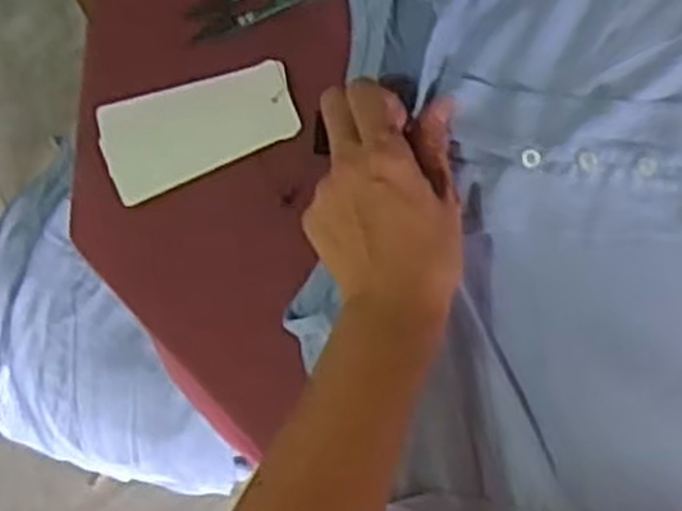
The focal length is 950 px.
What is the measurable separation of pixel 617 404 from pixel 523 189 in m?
0.13

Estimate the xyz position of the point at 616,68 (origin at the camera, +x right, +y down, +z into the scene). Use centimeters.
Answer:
(15.1, -10.4, 51.4)

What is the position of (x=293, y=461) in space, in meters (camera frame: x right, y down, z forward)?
(-0.020, 0.090, 0.417)

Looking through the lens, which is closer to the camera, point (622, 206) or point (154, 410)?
point (622, 206)

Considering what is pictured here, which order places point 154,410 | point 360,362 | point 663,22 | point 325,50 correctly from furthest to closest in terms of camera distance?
point 154,410
point 325,50
point 663,22
point 360,362

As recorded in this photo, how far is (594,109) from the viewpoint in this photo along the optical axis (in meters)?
0.52

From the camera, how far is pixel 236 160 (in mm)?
571

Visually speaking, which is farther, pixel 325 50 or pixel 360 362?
pixel 325 50

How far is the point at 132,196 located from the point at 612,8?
301 millimetres

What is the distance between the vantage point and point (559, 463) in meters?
0.53

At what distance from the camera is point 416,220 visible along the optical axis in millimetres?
482

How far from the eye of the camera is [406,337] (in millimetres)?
465

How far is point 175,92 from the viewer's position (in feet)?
1.90

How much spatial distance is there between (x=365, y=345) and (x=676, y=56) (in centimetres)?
23.6

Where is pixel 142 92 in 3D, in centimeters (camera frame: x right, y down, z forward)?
(-11.7, -9.7, 58.6)

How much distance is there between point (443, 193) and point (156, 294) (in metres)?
0.20

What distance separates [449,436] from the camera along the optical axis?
536mm

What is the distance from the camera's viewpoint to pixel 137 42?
1.919 feet

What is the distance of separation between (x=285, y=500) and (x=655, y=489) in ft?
0.75

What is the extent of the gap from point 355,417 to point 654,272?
197mm

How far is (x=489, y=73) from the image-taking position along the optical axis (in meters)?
0.53

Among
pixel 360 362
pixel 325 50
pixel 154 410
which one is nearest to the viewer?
pixel 360 362

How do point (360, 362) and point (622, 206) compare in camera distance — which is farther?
point (622, 206)
